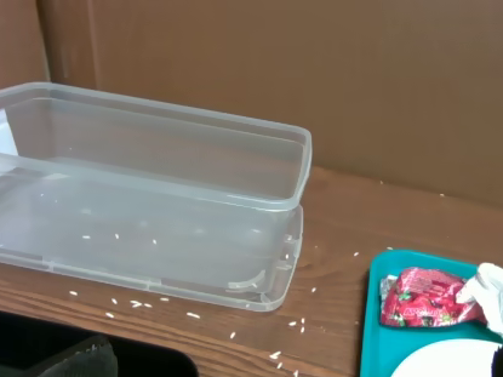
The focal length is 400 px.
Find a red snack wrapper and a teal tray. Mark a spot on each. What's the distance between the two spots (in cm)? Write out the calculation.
Red snack wrapper: pixel (421, 304), depth ≈ 34.2 cm
Teal tray: pixel (392, 343), depth ≈ 32.3 cm
Offset in the image plane ≈ 4.0 cm
Depth offset = 34.2 - 32.3 = 1.9 cm
Straight-line distance = sqrt(offset in the image plane^2 + depth offset^2) = sqrt(4.0^2 + 1.9^2) = 4.4 cm
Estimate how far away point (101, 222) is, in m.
0.318
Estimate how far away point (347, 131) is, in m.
0.589
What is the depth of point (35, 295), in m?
0.310
